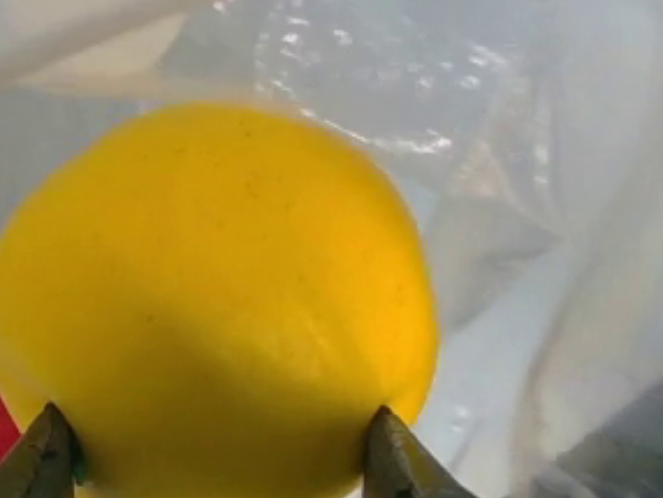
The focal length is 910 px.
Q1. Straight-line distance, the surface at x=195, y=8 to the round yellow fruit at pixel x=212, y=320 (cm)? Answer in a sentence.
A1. The direct distance between the surface at x=195, y=8 and the round yellow fruit at pixel x=212, y=320 works out to 15.2 cm.

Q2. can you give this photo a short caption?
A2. yellow object held over clear plastic

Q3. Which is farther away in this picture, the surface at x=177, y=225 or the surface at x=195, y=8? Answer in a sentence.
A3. Of the surface at x=177, y=225 and the surface at x=195, y=8, the one sitting further away is the surface at x=195, y=8.

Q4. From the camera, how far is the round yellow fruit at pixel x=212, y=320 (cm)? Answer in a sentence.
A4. The round yellow fruit at pixel x=212, y=320 is at a depth of 12.3 cm.

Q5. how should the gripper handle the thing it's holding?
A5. keep a gentle but steady grip so it doesn't get squashed or slip out.

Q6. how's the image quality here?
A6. a bit soft and blurry

